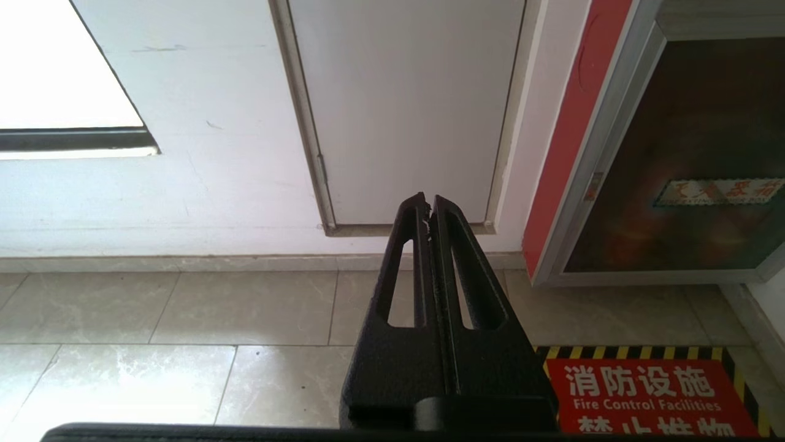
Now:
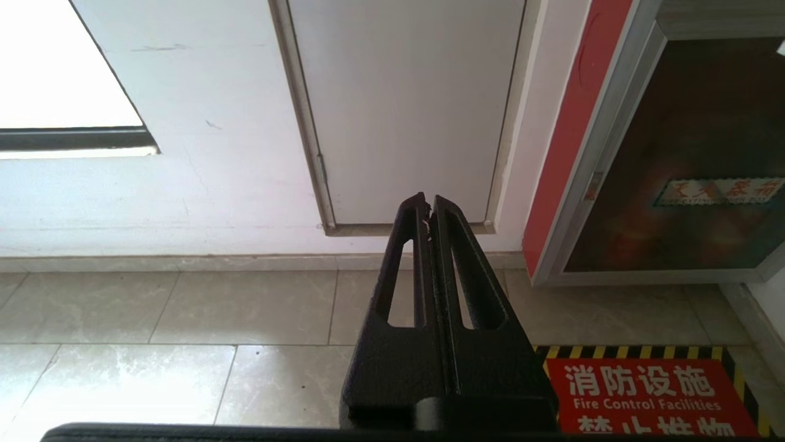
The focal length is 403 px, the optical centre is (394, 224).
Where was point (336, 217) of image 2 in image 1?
[337, 217]
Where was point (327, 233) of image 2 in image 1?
[327, 233]
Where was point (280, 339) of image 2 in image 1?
[280, 340]
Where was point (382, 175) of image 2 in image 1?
[383, 175]
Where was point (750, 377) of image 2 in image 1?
[750, 377]
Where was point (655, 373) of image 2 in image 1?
[655, 374]
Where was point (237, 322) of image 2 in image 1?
[237, 322]
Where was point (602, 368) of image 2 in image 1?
[602, 369]
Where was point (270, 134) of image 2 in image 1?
[270, 135]
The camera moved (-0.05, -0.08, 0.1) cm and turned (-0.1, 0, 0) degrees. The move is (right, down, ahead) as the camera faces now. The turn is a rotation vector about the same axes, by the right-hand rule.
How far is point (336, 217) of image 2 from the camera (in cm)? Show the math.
Same point in image 1: (337, 217)
Lens distortion: small
Corrected for the turn = (337, 217) rotated by (0.1, 0, 0) degrees = (337, 216)
Disparity in x = 337 - 336 = 1 px, too small to triangulate
Estimated depth ≈ 132.6 cm
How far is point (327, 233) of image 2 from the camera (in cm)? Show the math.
Same point in image 1: (327, 233)
Lens distortion: small
Corrected for the turn = (327, 233) rotated by (0.1, 0, 0) degrees = (327, 232)
Disparity in y = 232 - 233 = -1 px, too small to triangulate
Estimated depth ≈ 134.2 cm
